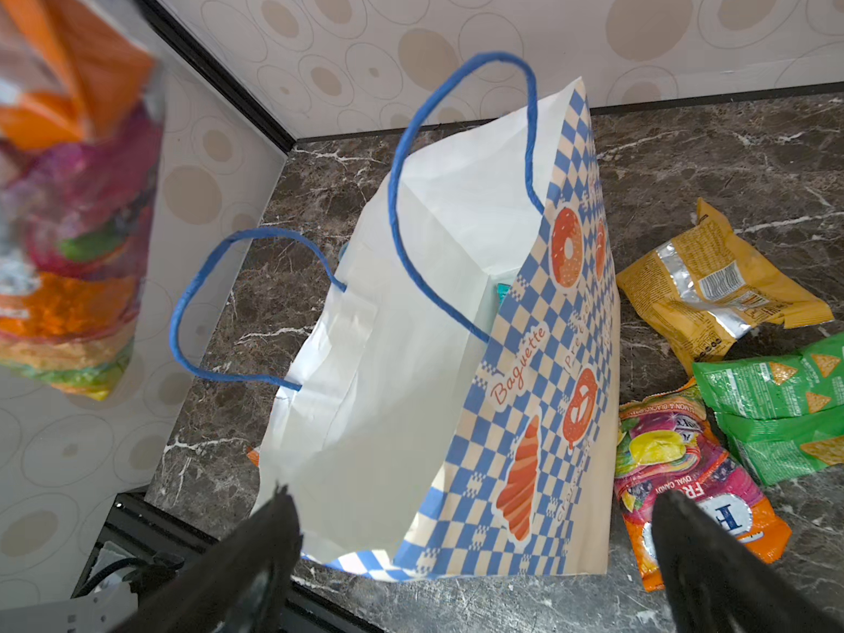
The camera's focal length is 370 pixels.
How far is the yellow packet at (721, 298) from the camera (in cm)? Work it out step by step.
Physical size ~ 13.2 cm
Opposite edges: (671, 345), (766, 258)
Apparent size = sqrt((766 - 671)**2 + (345 - 258)**2) = 129 px
Distance from the camera = focal length * physical size / apparent size = 370 * 13.2 / 129 = 37.9 cm
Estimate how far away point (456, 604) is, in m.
0.411
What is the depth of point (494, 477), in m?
0.174
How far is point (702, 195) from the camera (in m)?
0.479
